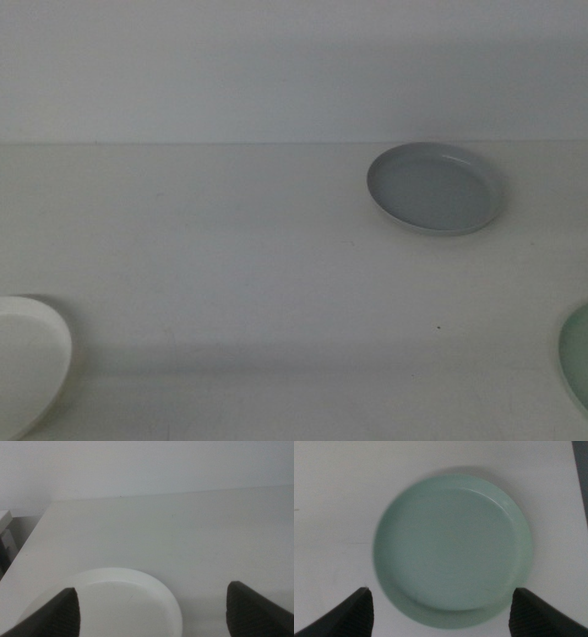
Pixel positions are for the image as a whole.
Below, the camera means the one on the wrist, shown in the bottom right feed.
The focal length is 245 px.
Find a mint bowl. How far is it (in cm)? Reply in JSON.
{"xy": [451, 547], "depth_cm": 29.8}
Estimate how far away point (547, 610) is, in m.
0.09
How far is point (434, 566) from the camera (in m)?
0.29
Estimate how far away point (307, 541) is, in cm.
31.2
